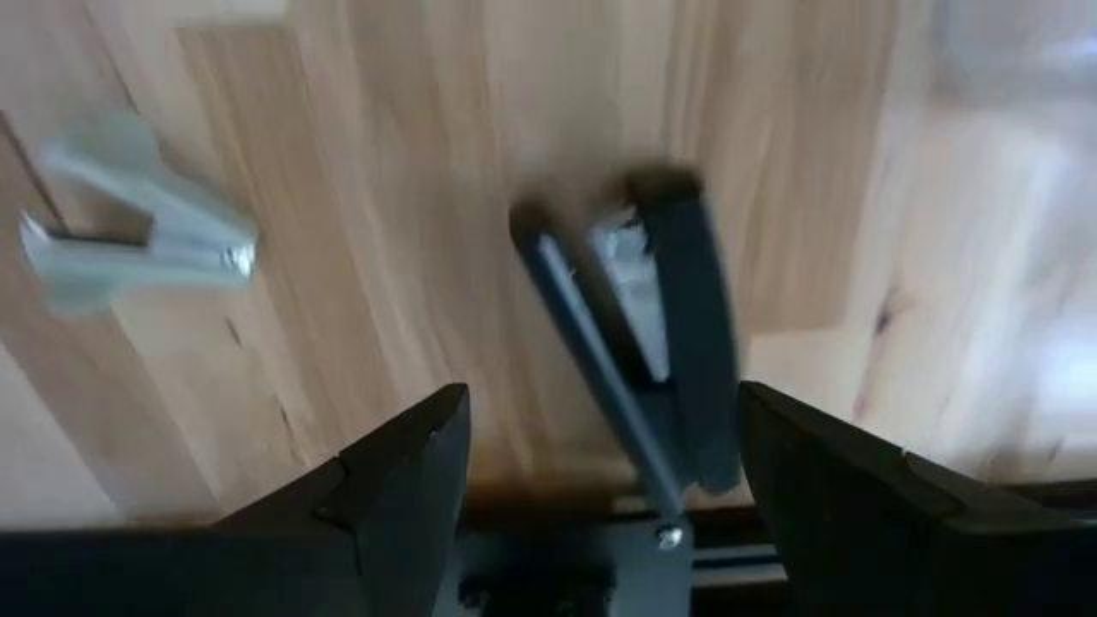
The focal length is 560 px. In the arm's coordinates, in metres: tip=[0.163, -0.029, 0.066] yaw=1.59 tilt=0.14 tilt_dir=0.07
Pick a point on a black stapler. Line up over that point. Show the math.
Black stapler: pixel (643, 317)
Going straight down, the gripper lands at: (592, 255)
Error right in the image ≈ 0.016 m
Error up in the image ≈ -0.015 m
Image right, in the arm's axes = (cos(yaw), sin(yaw)) = (cos(1.59), sin(1.59)) = (-0.019, 1.000)
Image up, in the arm's axes = (-sin(yaw), cos(yaw)) = (-1.000, -0.019)
Move = error right × image right + error up × image up = 0.016 × (-0.019, 1.000) + (-0.015) × (-1.000, -0.019) = (0.015, 0.016) m
Target = tip + move = (0.163, -0.029) + (0.015, 0.016) = (0.178, -0.013) m
Distance to move = √(0.015² + 0.016²) = 0.022 m
Lined up before the move (within 0.02 m)? 0.022 ≥ 0.02, so no
